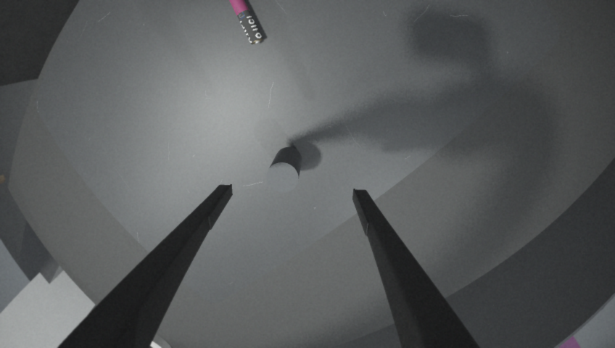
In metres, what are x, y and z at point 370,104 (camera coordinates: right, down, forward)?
(0.050, -0.056, 0.200)

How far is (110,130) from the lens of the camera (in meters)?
0.217

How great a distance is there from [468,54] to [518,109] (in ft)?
0.259

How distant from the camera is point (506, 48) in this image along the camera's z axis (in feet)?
0.560

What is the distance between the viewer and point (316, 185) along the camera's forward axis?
22.8cm

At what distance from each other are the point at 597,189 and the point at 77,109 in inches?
33.35

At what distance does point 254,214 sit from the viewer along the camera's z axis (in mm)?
242

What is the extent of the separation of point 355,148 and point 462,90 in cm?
10.9

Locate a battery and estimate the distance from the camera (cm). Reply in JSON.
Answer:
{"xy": [246, 21], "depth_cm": 17.0}

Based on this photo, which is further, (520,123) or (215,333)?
(215,333)

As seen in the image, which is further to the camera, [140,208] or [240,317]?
[240,317]

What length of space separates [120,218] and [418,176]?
332 mm

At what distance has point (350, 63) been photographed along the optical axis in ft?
0.620

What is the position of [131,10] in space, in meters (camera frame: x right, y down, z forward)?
(-0.165, -0.154, 0.172)

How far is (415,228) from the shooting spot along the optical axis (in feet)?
0.788

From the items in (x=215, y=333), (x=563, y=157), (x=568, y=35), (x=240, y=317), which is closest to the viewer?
(x=568, y=35)

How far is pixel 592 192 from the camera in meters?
0.295

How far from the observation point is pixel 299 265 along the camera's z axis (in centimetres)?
26.2
